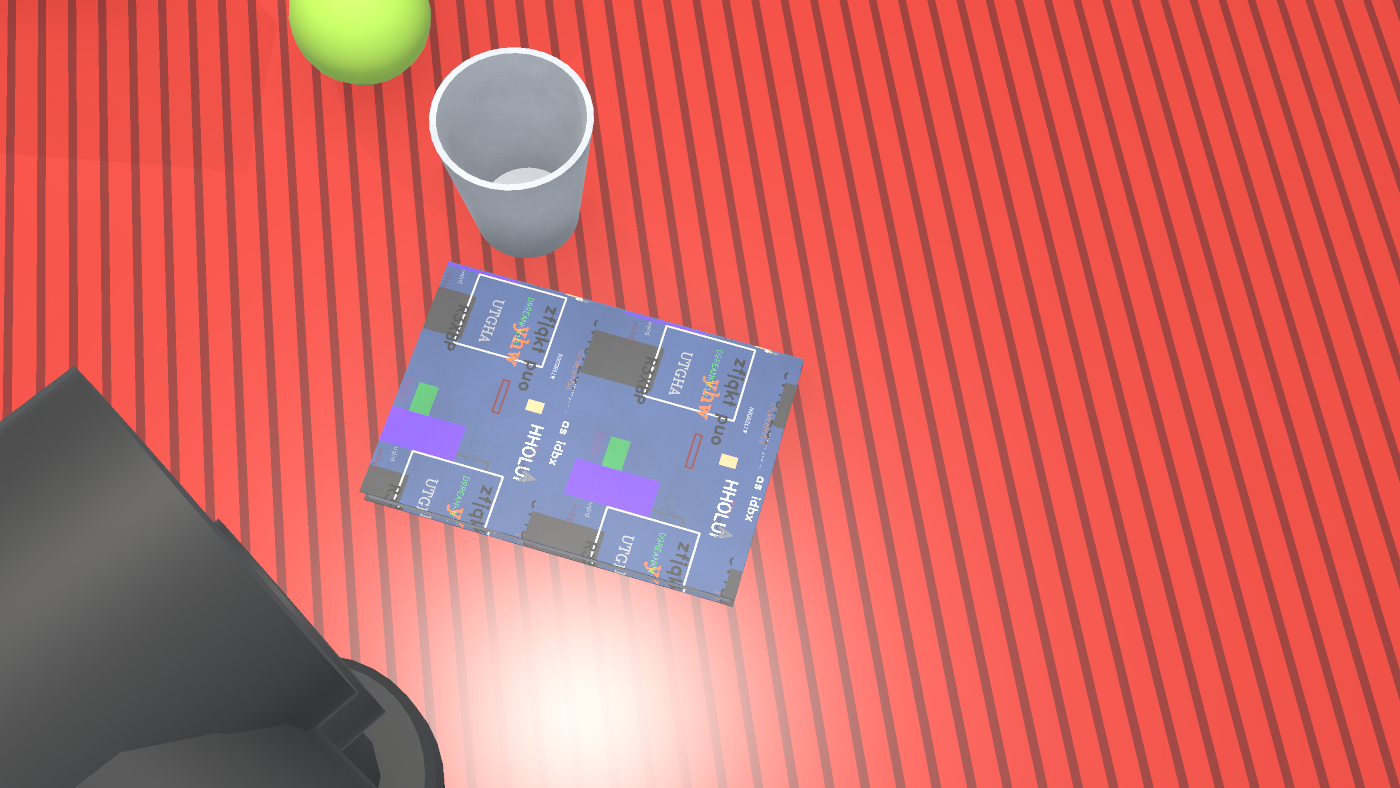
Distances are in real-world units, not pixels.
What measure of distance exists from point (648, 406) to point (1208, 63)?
0.346 m

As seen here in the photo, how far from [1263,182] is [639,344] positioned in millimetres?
324

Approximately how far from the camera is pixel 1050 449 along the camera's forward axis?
2.447ft

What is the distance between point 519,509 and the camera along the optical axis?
71.7 cm

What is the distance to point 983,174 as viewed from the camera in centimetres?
79.8

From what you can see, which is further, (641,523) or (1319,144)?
(1319,144)

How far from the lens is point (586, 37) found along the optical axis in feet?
2.697

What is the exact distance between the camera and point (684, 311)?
768 mm

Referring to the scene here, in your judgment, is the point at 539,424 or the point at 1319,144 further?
the point at 1319,144

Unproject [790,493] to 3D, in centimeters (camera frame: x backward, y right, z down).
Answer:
(-73.6, 4.2, 4.6)

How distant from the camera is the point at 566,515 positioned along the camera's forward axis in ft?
2.350

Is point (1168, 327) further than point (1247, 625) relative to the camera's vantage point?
Yes

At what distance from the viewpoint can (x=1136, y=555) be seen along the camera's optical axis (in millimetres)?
728

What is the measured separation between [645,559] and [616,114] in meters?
0.235

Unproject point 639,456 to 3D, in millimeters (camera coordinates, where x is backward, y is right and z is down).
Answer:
(-727, -27, 28)

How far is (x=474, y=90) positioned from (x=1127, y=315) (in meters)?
0.327

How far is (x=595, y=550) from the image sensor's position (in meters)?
0.711
